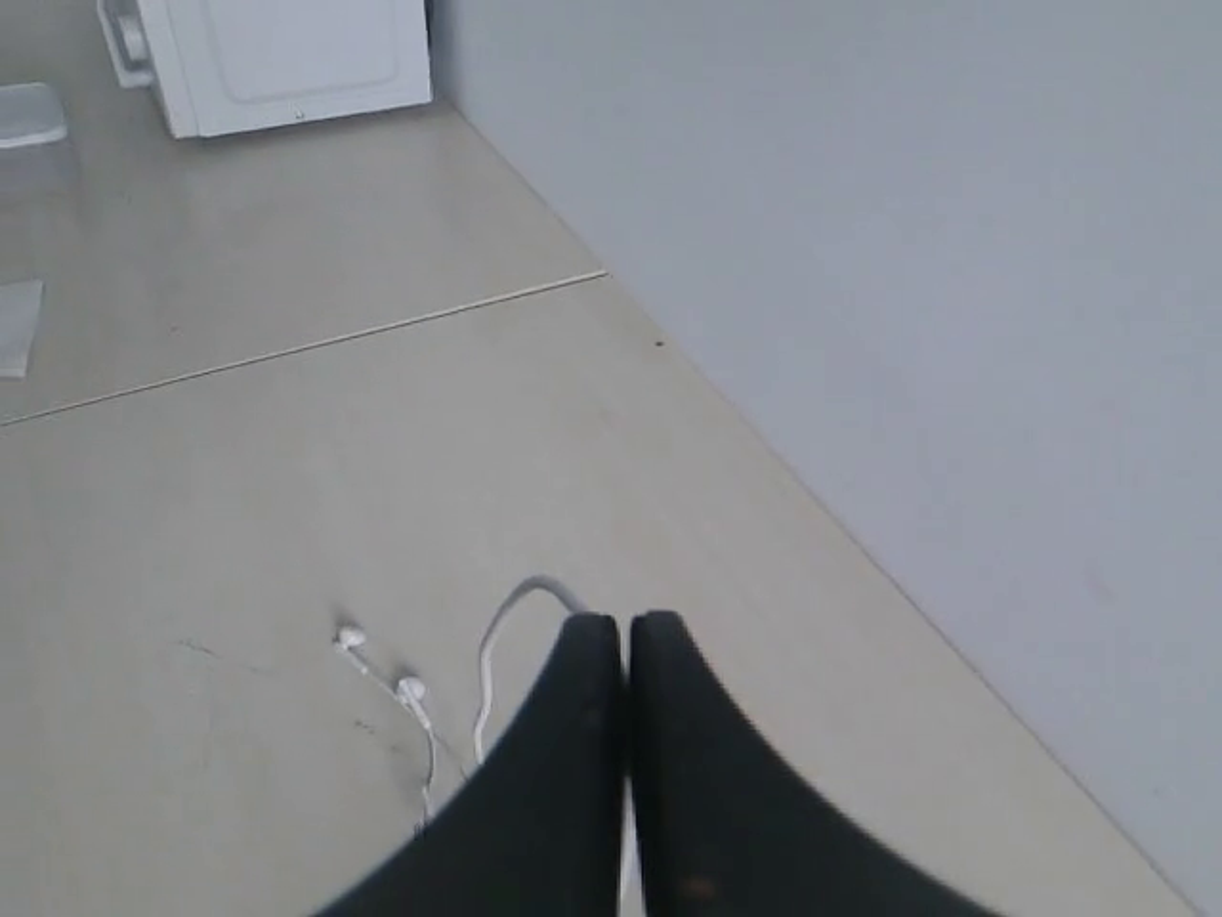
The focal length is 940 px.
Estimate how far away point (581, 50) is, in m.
0.824
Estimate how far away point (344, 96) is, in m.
1.090
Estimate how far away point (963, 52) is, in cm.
46.9
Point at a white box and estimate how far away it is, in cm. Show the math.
Position in the image: (289, 58)
Edge pixels: (151, 69), (430, 69)
Span in the image = 430 − 151 = 279 px
Real span ≈ 29.9 cm
Depth = focal length × real span ÷ span in the image = 940 × 29.9 ÷ 279 = 100.7 cm
